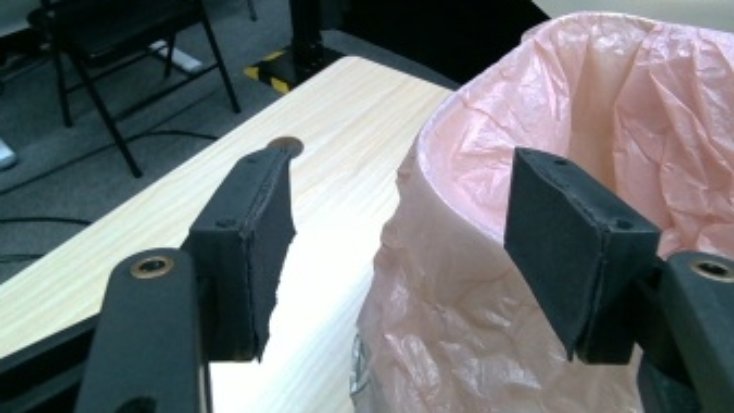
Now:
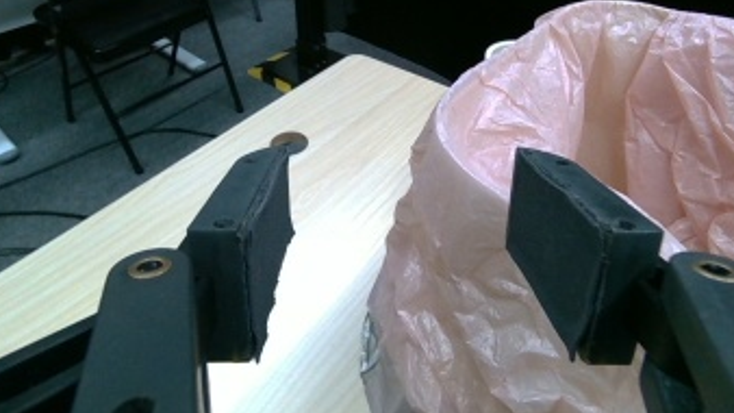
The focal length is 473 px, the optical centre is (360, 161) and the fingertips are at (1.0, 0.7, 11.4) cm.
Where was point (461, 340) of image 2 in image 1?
[448, 366]
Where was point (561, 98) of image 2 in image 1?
[547, 115]
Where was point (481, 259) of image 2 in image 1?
[464, 290]
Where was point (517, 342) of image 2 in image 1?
[501, 372]
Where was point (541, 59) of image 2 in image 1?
[526, 77]
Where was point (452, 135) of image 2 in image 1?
[435, 163]
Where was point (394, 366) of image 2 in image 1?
[382, 389]
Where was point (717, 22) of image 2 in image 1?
[702, 34]
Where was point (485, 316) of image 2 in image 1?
[470, 345]
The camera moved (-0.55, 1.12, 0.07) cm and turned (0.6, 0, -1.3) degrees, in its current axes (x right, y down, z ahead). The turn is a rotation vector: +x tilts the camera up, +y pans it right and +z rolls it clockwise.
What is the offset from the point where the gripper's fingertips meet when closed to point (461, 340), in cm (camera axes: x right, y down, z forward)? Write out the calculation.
Same point in image 1: (448, 366)
Lens distortion: small
With the camera's turn undone = (448, 366) rotated by (-0.6, 0, 1.3) degrees = (444, 374)
Disparity in y = 374 − 340 = 34 px
Pixels from centre = 374 − 161 = 213 px
Depth = (focal length × move down − pixels from centre × move ahead) ÷ disparity = (473 × 1.12 − 213 × 0.07) ÷ 34 = (529.76 − 14.91) ÷ 34 = 514.85 ÷ 34 = 15.1 cm
Right of the camera = (x − centre x) × depth ÷ focal length = (461 − 360) × 15.1 ÷ 473 = 3.2 cm
Down from the camera = (y − centre y) × depth ÷ focal length = (340 − 161) × 15.1 ÷ 473 = 5.7 cm
Offset = (right, down, depth) − fingertips = (3.2, 5.7, 15.1) − (1.0, 0.7, 11.4) = (2.2, 5.0, 3.7) cm
Is that point where the fingertips would close? no
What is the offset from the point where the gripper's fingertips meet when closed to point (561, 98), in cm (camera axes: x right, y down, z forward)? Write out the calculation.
Same point in image 1: (547, 115)
Lens distortion: small
With the camera's turn undone = (547, 115) rotated by (-0.6, 0, 1.3) degrees = (548, 124)
Disparity in y = 124 − 98 = 26 px
Pixels from centre = 124 − 161 = -37 px
Depth = (focal length × move down − pixels from centre × move ahead) ÷ disparity = (473 × 1.12 − (-37) × 0.07) ÷ 26 = (529.76 − (-2.59)) ÷ 26 = 532.35 ÷ 26 = 20.5 cm
Right of the camera = (x − centre x) × depth ÷ focal length = (561 − 360) × 20.5 ÷ 473 = 8.7 cm
Down from the camera = (y − centre y) × depth ÷ focal length = (98 − 161) × 20.5 ÷ 473 = -2.7 cm
Offset = (right, down, depth) − fingertips = (8.7, -2.7, 20.5) − (1.0, 0.7, 11.4) = (7.7, -3.4, 9.1) cm
Is that point where the fingertips would close? no
